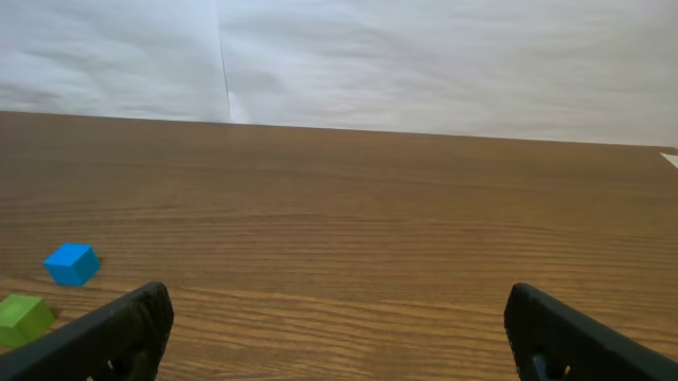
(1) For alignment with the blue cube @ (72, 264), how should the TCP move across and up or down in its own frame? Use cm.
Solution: Left by 23.7 centimeters / down by 12.4 centimeters.
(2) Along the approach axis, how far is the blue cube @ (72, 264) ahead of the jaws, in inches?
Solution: 6.3 inches.
